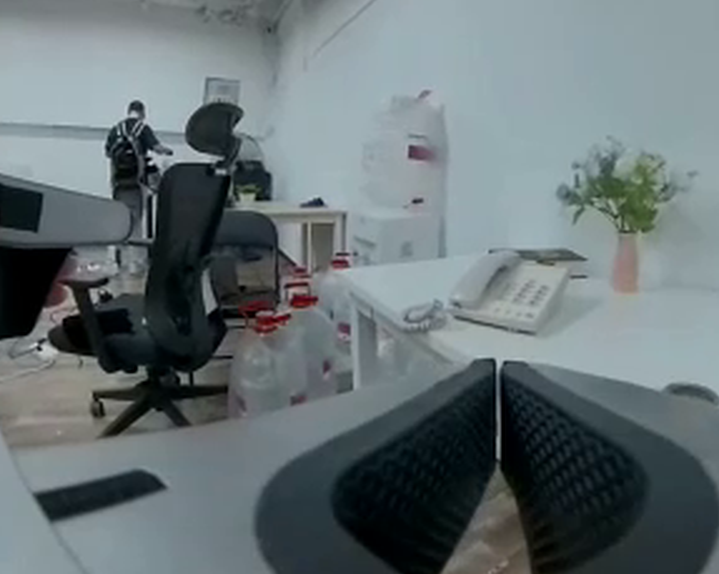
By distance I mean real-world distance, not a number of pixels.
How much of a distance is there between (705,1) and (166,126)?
19.901 ft

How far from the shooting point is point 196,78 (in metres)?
5.041

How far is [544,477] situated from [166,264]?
1387mm

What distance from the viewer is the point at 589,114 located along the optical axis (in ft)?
2.635

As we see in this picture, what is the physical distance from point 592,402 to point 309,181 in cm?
375.3

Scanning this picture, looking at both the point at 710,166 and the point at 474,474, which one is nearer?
the point at 474,474

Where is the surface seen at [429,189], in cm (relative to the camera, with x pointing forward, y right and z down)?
(156.3, 28.6, -40.9)

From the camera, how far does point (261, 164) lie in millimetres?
5414

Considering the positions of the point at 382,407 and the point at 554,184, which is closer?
the point at 382,407

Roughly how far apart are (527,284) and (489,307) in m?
0.095

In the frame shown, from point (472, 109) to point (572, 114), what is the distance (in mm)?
499

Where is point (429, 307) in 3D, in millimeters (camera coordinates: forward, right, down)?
(616, 110, 34)

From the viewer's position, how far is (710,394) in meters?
0.307

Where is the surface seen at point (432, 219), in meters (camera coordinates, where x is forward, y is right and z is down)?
(1.561, 0.295, -0.277)

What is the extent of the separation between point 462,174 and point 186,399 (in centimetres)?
149.6

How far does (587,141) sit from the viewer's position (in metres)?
0.831

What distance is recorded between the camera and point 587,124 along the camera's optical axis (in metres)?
0.819

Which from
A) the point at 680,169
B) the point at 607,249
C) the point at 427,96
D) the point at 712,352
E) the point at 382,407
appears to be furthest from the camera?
the point at 427,96

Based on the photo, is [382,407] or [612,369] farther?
[612,369]

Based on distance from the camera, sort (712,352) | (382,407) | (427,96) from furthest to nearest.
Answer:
(427,96) → (712,352) → (382,407)

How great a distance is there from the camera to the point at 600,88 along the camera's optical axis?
29.70 inches

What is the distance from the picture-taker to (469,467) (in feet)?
0.344

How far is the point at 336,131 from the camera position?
280.8 cm
